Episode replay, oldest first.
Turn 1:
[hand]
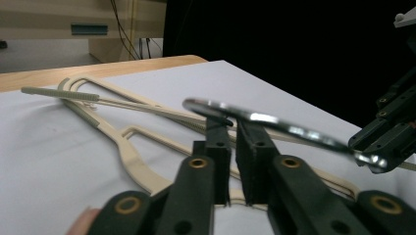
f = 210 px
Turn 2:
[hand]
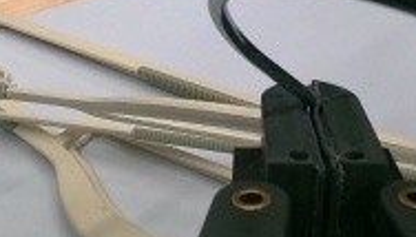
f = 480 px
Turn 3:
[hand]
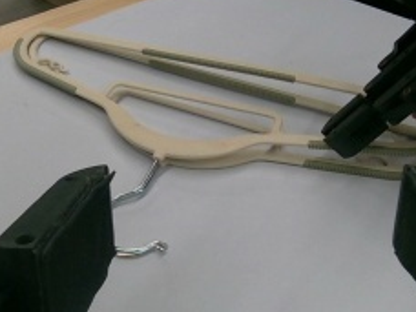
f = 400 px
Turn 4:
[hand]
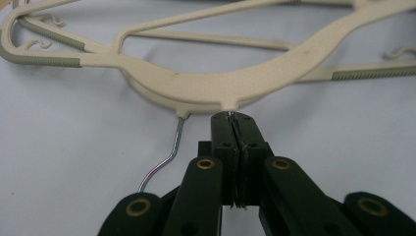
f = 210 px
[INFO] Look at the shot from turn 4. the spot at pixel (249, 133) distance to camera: 3.3 in
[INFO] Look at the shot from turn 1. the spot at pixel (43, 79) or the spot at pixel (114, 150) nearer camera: the spot at pixel (114, 150)
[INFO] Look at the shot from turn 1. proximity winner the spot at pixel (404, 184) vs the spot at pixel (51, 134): the spot at pixel (51, 134)
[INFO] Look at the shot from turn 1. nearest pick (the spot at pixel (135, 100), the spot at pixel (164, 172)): the spot at pixel (164, 172)
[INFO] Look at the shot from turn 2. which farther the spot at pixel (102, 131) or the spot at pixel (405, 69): the spot at pixel (405, 69)
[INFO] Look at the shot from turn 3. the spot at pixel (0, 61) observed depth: 15.3 in
